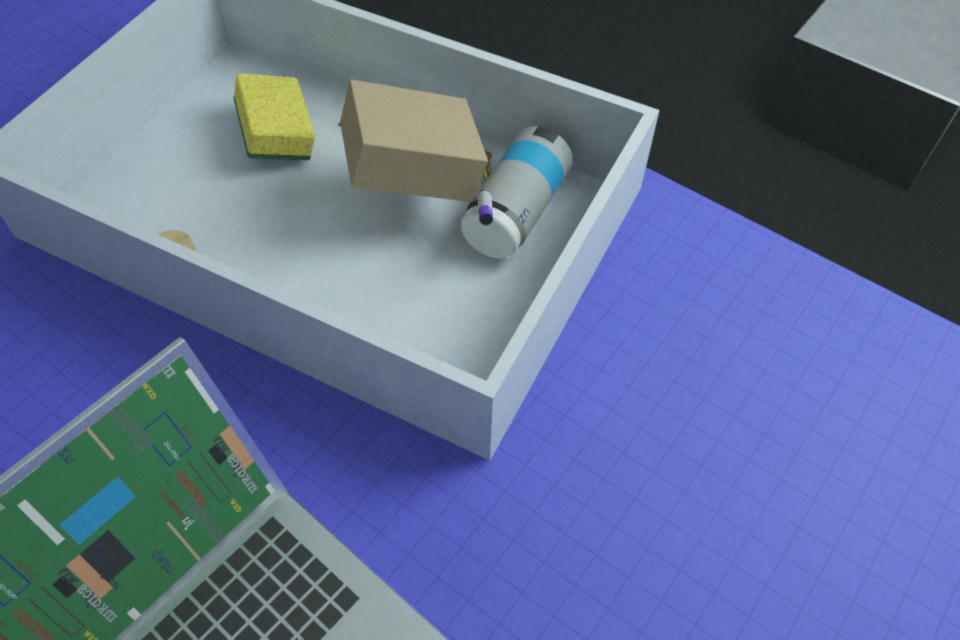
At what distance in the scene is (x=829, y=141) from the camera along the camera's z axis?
7.001 feet

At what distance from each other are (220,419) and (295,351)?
0.143 m

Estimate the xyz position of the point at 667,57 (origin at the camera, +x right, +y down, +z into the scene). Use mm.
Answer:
(520, -729, 2375)

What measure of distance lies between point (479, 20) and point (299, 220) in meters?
1.670

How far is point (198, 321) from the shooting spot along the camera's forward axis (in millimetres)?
897

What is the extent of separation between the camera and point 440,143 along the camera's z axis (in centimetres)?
87.9

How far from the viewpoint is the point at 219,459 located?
2.359ft

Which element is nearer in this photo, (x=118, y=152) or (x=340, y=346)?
(x=340, y=346)

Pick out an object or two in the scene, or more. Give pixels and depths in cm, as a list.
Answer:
- box [411, 142]: 86.3 cm
- battery [485, 208]: 86.6 cm

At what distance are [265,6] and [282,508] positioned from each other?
0.643 meters

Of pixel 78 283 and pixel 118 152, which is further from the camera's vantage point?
pixel 118 152

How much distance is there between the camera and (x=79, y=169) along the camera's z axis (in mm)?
997

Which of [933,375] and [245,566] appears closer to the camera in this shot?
[245,566]

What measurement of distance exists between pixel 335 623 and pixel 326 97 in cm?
66.8

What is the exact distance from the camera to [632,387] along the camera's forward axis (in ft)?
2.829

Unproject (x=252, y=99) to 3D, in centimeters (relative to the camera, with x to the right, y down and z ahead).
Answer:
(-26.8, -25.9, 100.6)

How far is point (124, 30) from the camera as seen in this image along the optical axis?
3.242 ft

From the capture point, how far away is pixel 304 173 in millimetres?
1023
